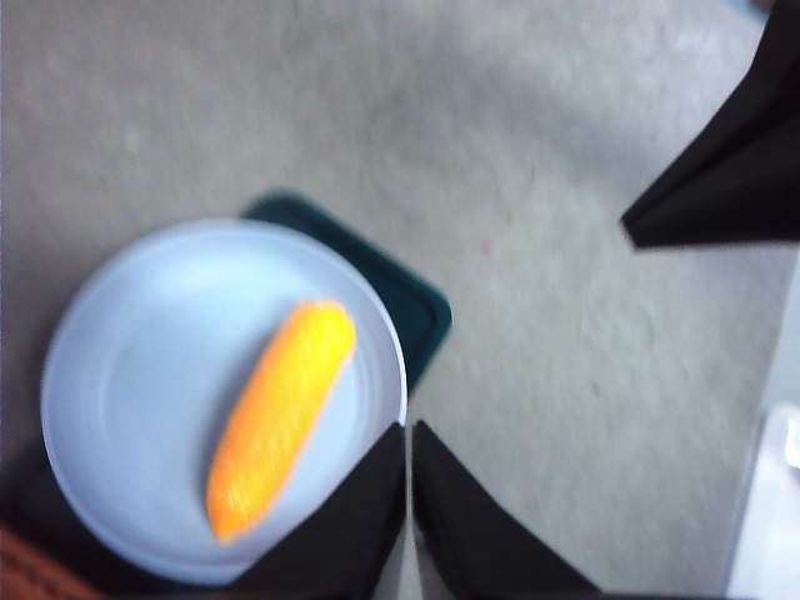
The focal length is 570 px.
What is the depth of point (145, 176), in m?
0.410
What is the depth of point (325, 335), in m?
0.353
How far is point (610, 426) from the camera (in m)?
0.414
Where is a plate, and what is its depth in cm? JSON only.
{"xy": [136, 375], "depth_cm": 34.5}
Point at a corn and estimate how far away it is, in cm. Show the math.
Position in the image: (278, 418)
Endpoints: (215, 537), (333, 301)
Apparent size = √((333 − 215)² + (537 − 301)²) = 264 px
Real size ≈ 15.4 cm
Depth = focal length × real size / apparent size = 570 × 15.4 / 264 = 33.2 cm
